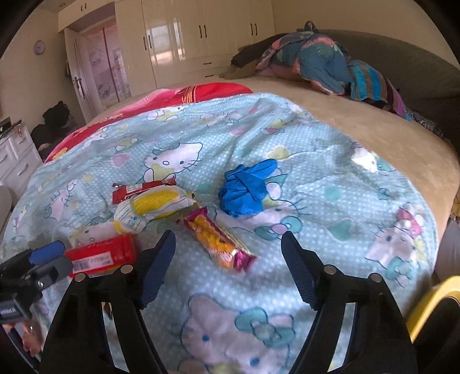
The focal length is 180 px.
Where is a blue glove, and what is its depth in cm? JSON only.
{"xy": [246, 187], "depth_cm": 19.1}
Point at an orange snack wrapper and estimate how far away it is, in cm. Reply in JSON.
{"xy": [219, 240], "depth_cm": 13.7}
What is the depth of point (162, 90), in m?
0.69
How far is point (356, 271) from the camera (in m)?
0.11
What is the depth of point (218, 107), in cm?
44.1
